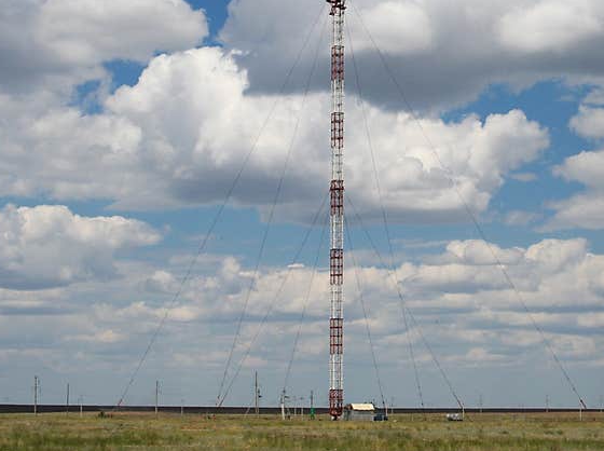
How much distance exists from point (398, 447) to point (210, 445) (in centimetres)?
1189

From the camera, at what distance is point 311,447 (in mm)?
63527

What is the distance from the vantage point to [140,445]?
2651 inches

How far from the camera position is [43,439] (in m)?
70.5

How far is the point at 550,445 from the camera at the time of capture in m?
65.2

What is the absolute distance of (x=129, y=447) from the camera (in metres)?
64.6

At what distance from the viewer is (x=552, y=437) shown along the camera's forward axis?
77.0 m

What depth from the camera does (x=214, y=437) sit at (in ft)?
253

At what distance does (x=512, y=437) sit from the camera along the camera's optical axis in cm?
7698

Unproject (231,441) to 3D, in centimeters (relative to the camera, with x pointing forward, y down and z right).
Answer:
(7094, 1419, -464)

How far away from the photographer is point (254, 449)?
204 feet

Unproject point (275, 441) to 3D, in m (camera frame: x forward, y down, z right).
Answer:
(68.89, 13.78, -1.69)

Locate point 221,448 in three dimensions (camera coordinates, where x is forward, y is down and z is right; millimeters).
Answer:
(63078, 12996, -4689)
